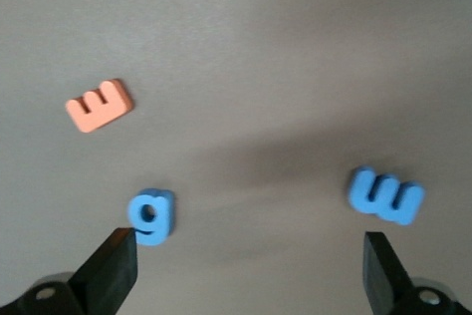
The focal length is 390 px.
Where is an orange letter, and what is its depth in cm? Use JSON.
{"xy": [94, 110], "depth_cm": 21.3}
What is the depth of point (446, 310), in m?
0.099
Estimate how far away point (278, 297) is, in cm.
23.7
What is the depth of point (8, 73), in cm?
21.8
